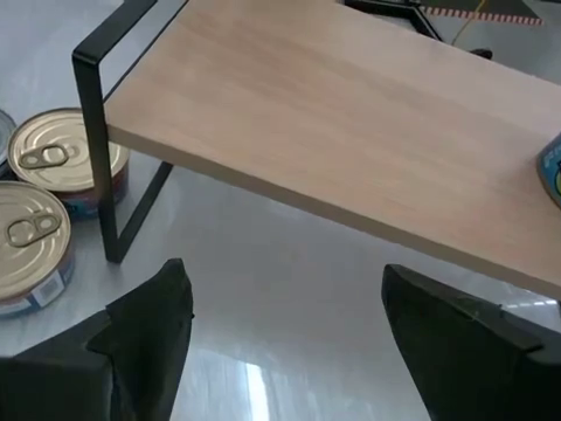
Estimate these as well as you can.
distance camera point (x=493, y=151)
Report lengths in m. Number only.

0.235

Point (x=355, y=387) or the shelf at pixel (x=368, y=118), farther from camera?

point (x=355, y=387)

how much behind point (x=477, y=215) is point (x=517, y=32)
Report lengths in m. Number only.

2.563

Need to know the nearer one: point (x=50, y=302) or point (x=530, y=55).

point (x=50, y=302)

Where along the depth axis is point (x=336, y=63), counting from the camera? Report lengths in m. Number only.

0.246

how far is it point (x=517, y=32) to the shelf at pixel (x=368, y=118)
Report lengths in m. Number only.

3.238

